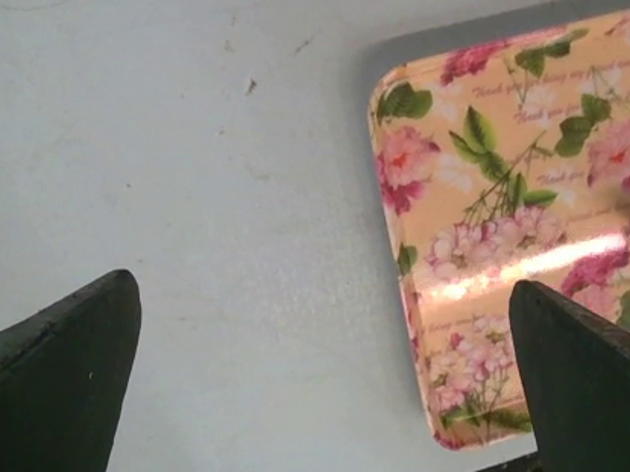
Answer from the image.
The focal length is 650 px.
Need depth of the surface at (81, 110) from the camera.
A) 12 inches B) 5 inches C) 8 inches
A) 12 inches
In three-dimensional space, how far apart are the surface at (81, 110) and the surface at (231, 433)?
A) 7 inches B) 5 inches C) 17 inches D) 11 inches
A) 7 inches
How much farther away does the surface at (131, 226) sit than the surface at (35, 453)?
A) 8 inches B) 5 inches
A) 8 inches
